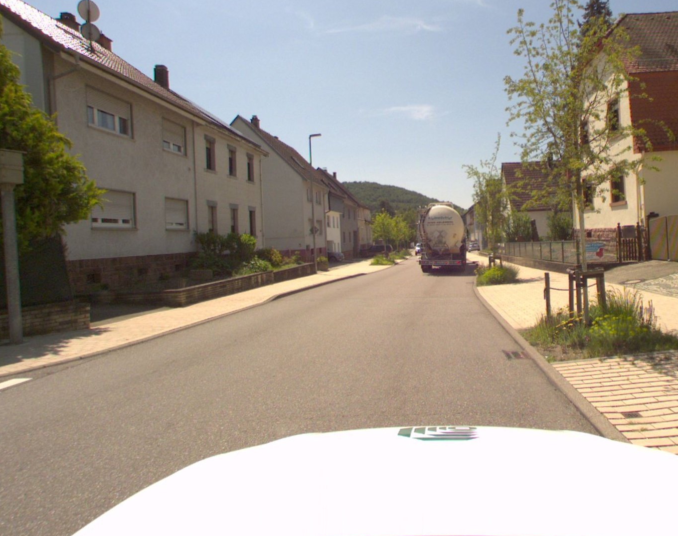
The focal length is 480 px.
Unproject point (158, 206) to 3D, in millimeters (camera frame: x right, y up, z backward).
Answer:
(-6536, 2358, -19858)

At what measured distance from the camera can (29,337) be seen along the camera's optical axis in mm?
10173

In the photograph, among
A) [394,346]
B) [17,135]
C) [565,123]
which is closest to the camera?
[565,123]

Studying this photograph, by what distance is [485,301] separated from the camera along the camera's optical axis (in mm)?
13083

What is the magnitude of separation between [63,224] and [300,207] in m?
28.9

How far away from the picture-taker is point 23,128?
9.81 m

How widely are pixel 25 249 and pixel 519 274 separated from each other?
17.2m

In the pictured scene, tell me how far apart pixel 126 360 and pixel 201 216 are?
15.8m

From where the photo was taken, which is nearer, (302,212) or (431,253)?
(431,253)

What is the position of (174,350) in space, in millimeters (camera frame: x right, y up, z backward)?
(-2500, -1281, -8466)

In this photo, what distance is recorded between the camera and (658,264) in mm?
14328

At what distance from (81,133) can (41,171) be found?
20.9 feet

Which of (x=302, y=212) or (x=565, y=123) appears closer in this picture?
(x=565, y=123)

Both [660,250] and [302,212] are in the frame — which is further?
[302,212]

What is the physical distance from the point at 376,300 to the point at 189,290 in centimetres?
537

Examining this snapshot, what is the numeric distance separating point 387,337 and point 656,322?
14.2 ft

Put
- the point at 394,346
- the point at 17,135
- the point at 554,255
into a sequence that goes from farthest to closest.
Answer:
the point at 554,255, the point at 17,135, the point at 394,346

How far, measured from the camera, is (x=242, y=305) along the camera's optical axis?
14.9m

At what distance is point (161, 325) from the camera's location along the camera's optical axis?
11379 mm

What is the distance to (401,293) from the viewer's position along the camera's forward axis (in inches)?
647

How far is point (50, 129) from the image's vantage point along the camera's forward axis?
33.3 ft

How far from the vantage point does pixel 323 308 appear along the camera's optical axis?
13355mm

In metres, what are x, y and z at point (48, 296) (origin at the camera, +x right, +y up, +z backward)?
(-5.38, -0.51, -10.55)
